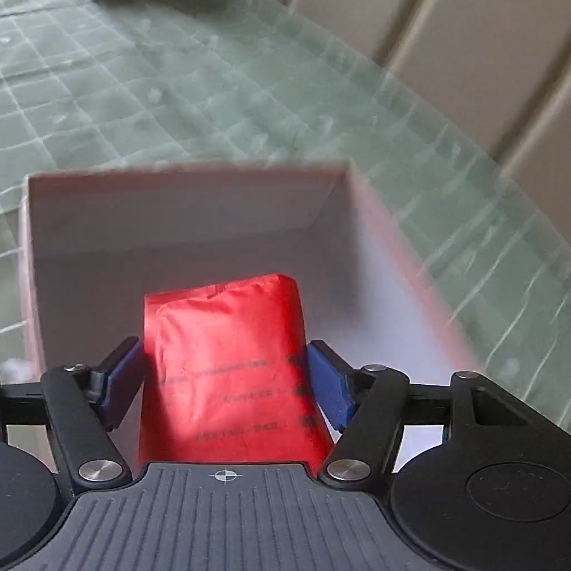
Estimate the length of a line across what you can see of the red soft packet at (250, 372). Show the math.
Actual size ≈ 5.3 cm
Endpoints: (145, 369), (309, 374)
Size in pixels = √((309 - 145)² + (374 - 369)²) = 164 px
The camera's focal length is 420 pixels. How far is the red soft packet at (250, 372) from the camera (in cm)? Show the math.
Depth = focal length × actual size / size in pixels = 420 × 5.3 / 164 = 13.6 cm
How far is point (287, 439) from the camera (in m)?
0.115
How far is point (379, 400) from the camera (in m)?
0.084
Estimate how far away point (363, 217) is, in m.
0.260
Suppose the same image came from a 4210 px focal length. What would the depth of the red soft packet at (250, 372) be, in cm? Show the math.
Depth = focal length × actual size / size in pixels = 4210 × 5.3 / 164 = 136.1 cm
